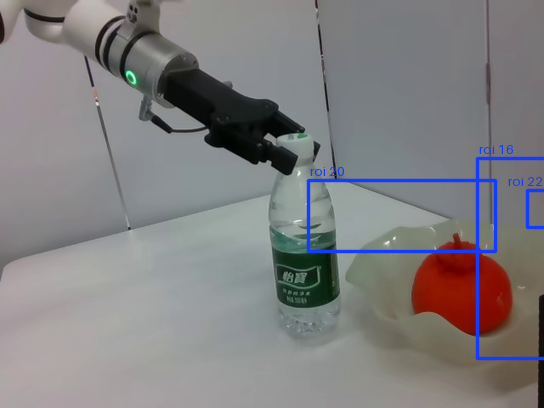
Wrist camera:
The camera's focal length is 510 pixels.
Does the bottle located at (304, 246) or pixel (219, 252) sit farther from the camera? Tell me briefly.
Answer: Pixel (219, 252) is further away.
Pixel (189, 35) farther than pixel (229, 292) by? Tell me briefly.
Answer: Approximately 23.5 centimeters.
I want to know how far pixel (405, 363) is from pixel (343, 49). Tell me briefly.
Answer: The distance is about 58.1 centimeters.
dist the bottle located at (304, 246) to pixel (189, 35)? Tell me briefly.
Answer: About 52.1 centimeters, straight-line.
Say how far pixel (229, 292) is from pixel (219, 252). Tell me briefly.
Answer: Straight line: 13.5 centimeters.
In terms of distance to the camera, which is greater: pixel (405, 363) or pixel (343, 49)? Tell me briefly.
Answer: Pixel (343, 49) is the more distant one.
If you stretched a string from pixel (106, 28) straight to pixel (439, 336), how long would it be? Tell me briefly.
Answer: 39.3 centimeters or so.
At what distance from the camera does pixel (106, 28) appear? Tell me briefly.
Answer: I'd say 47.6 centimeters.
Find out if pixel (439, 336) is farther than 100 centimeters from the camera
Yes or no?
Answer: no
